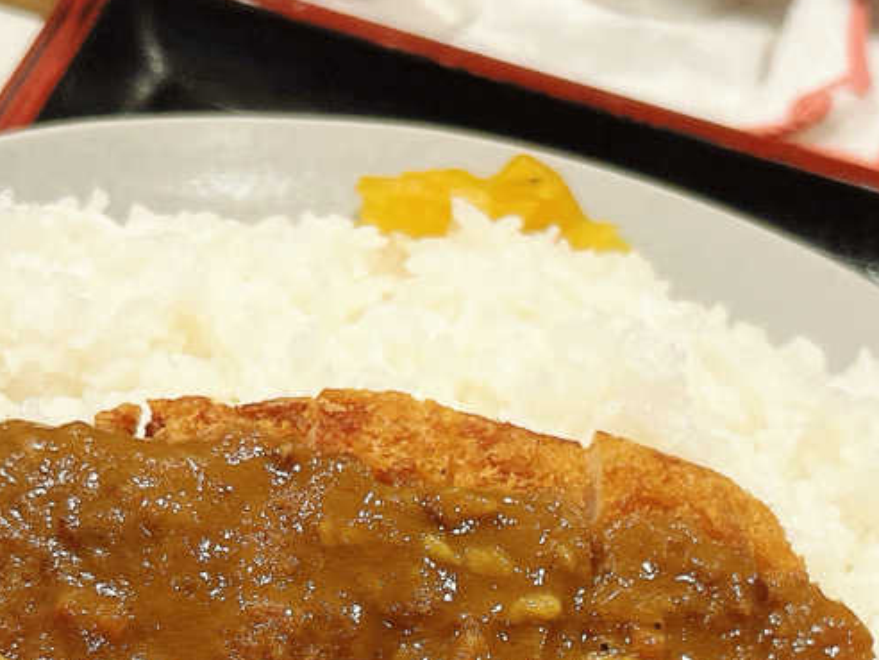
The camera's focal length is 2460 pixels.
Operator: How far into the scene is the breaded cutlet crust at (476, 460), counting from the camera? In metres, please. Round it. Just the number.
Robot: 0.41
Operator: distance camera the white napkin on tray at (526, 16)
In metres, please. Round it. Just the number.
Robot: 0.61
